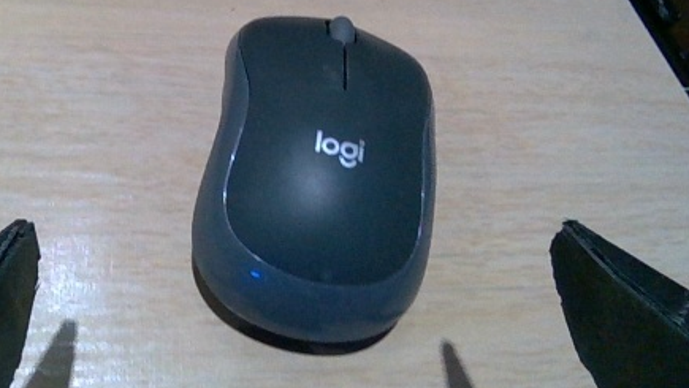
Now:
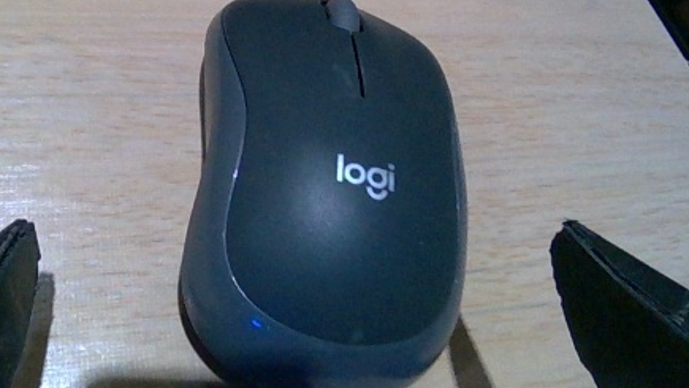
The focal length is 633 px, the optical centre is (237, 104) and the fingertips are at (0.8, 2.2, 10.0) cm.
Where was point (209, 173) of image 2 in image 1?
[217, 149]
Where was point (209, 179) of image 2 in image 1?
[217, 154]
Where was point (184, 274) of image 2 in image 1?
[194, 234]
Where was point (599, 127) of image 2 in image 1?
[588, 141]
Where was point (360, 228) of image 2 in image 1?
[333, 190]
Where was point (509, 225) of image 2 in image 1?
[492, 219]
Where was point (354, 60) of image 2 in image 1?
[342, 63]
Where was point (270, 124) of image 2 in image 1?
[266, 110]
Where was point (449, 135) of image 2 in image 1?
[421, 124]
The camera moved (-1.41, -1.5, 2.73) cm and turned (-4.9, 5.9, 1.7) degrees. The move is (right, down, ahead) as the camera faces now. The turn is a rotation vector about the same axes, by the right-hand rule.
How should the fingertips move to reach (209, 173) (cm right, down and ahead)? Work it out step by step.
Same point in image 1: (217, 149)
Lens distortion: small
Corrected for the turn = (217, 149) rotated by (4.9, -5.9, -1.7) degrees = (152, 96)
Parallax in y = 96 - 173 = -77 px
Pixels from centre = 96 - 104 = -8 px
Depth = (focal length * move down - pixels from centre * move ahead) / parallax = (633 * (-1.5) - (-8) * 2.73) / (-77) = (-949.5 - (-21.84)) / (-77) = -927.66 / (-77) = 12.0 cm
Right of the camera = (x - centre x) * depth / focal length = (209 - 237) * 12.0 / 633 = -0.5 cm
Down from the camera = (y - centre y) * depth / focal length = (173 - 104) * 12.0 / 633 = 1.3 cm
From the fingertips = (right, down, depth) - fingertips = (-0.5, 1.3, 12.0) - (0.8, 2.2, 10.0) = (-1.3, -0.9, 2.0) cm
Between the fingers? no
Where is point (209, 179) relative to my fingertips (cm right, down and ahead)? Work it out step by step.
Same point in image 1: (217, 154)
Lens distortion: small
Corrected for the turn = (217, 154) rotated by (4.9, -5.9, -1.7) degrees = (152, 101)
Parallax in y = 101 - 179 = -78 px
Pixels from centre = 101 - 104 = -3 px
Depth = (focal length * move down - pixels from centre * move ahead) / parallax = (633 * (-1.5) - (-3) * 2.73) / (-78) = (-949.5 - (-8.19)) / (-78) = -941.31 / (-78) = 12.1 cm
Right of the camera = (x - centre x) * depth / focal length = (209 - 237) * 12.1 / 633 = -0.5 cm
Down from the camera = (y - centre y) * depth / focal length = (179 - 104) * 12.1 / 633 = 1.4 cm
From the fingertips = (right, down, depth) - fingertips = (-0.5, 1.4, 12.1) - (0.8, 2.2, 10.0) = (-1.3, -0.8, 2.1) cm
Between the fingers? no
